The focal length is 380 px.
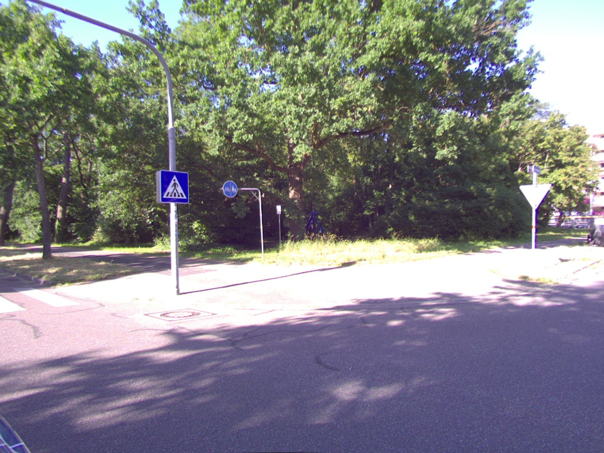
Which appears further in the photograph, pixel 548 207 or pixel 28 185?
pixel 548 207

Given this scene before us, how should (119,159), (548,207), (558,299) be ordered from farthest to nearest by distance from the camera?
1. (548,207)
2. (119,159)
3. (558,299)

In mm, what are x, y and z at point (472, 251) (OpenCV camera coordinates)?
(8371, 1187, 18926)

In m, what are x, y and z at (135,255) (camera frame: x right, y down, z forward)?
(-9.08, 1.55, 20.14)

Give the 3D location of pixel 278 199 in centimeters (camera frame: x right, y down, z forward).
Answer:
(-145, -160, 2267)

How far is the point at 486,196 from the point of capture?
93.6 feet

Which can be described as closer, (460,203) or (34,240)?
(460,203)

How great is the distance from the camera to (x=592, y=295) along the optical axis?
8663 millimetres

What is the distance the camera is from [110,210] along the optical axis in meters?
25.5

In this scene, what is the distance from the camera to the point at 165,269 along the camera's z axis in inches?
537

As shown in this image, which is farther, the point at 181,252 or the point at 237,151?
the point at 237,151

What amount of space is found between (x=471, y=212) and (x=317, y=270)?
1842 cm

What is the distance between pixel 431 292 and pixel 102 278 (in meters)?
9.91

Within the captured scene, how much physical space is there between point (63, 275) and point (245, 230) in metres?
12.0

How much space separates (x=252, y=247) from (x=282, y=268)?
1221 cm

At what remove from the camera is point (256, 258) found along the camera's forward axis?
16.1m

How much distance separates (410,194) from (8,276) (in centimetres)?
2786

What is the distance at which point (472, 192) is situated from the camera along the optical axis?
28173 millimetres

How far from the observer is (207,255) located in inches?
722

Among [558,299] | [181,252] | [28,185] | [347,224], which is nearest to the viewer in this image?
[558,299]

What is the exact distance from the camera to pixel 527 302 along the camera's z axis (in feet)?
25.9

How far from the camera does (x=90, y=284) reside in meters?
11.0

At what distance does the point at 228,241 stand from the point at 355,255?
29.2ft
